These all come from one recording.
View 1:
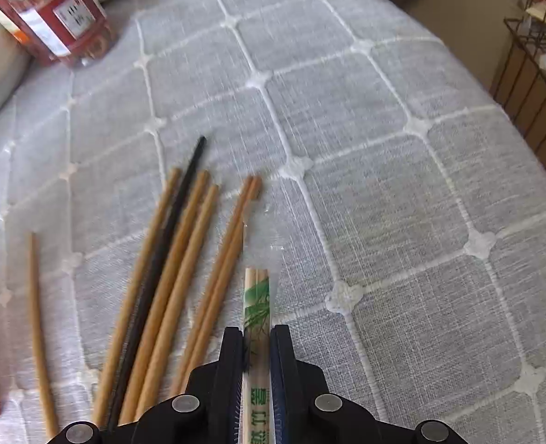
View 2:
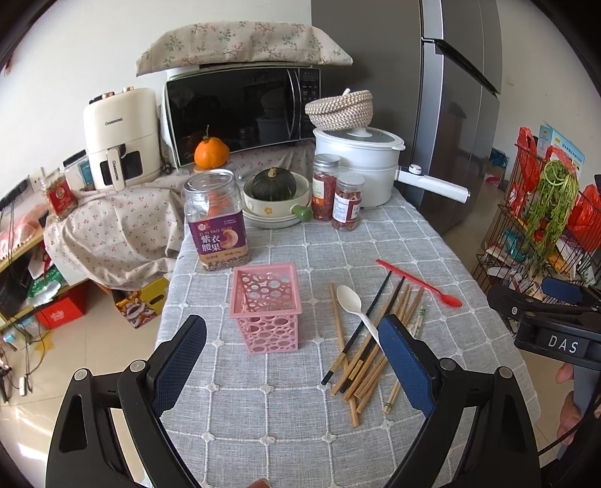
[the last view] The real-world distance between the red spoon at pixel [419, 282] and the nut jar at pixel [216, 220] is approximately 368 millimetres.
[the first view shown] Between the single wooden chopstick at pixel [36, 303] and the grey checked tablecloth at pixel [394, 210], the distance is 220 millimetres.
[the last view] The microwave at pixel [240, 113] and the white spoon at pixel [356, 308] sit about 561 millimetres from each other.
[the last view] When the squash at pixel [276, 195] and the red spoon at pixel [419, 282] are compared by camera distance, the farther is the squash.
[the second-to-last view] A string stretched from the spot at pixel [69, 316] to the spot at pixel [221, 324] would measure 98 millimetres.
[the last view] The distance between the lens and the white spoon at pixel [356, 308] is 343 millimetres.
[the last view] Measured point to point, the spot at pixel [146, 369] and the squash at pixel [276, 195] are 440 millimetres apart.
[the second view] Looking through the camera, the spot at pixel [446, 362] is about 67 millimetres away.
